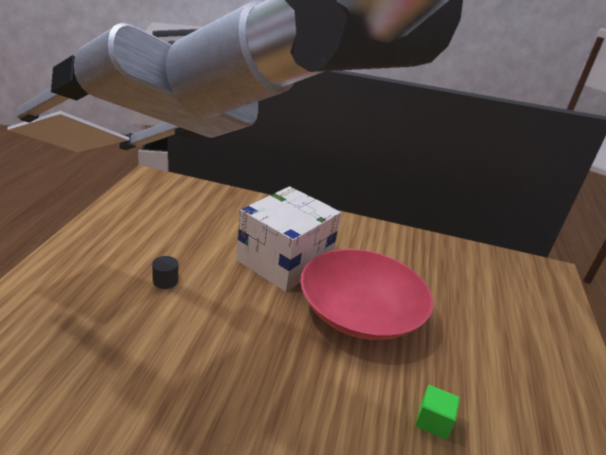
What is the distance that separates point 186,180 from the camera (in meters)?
0.867

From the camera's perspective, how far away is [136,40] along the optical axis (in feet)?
1.120

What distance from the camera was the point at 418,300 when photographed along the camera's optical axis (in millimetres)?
637

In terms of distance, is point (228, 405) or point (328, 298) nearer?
point (228, 405)

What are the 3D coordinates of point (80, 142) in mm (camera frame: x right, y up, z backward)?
(-229, 87, -516)

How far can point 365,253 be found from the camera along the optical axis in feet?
2.247

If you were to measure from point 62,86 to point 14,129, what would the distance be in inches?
5.86

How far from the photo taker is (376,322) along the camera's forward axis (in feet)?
2.050

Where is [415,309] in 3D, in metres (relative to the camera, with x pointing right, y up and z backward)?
(0.135, -0.099, -0.630)

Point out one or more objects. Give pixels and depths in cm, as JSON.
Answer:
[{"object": "cylinder", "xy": [165, 272], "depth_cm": 61.5}, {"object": "bowl", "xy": [365, 294], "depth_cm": 66.8}, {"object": "box", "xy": [285, 235], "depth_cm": 61.8}, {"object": "tile", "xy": [68, 132], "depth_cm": 48.5}]

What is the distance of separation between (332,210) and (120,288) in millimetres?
287

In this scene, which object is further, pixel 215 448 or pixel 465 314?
pixel 465 314

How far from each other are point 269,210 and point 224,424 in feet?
0.902

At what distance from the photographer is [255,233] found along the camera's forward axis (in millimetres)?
652

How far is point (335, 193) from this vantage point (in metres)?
0.991

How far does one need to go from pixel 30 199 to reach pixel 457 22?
86.43 inches

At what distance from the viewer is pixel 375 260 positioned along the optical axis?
2.244 ft
